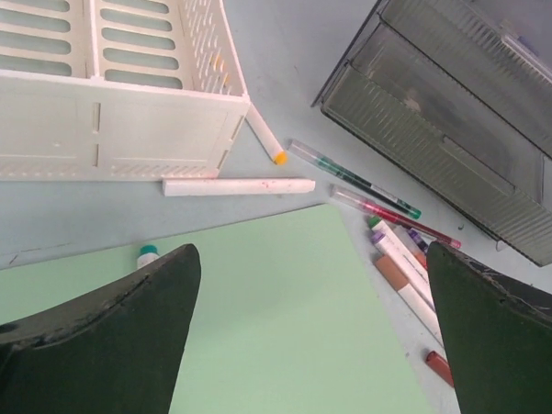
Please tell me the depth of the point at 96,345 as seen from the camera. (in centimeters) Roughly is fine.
8 centimeters
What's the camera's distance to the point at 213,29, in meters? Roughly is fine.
0.29 meters
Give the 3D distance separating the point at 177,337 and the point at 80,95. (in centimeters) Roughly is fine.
14 centimeters
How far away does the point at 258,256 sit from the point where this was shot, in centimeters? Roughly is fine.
29 centimeters
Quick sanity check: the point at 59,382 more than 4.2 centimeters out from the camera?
Yes
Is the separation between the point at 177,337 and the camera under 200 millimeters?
Yes
